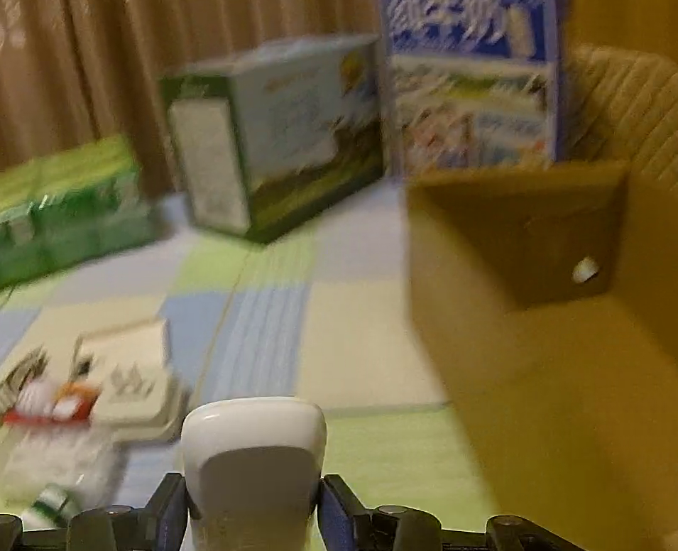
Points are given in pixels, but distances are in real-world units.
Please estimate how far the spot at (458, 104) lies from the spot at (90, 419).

52.9 centimeters

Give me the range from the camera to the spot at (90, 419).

33.5 centimeters

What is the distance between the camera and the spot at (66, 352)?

44.8 centimeters

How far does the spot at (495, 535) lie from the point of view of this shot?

8.4 centimeters

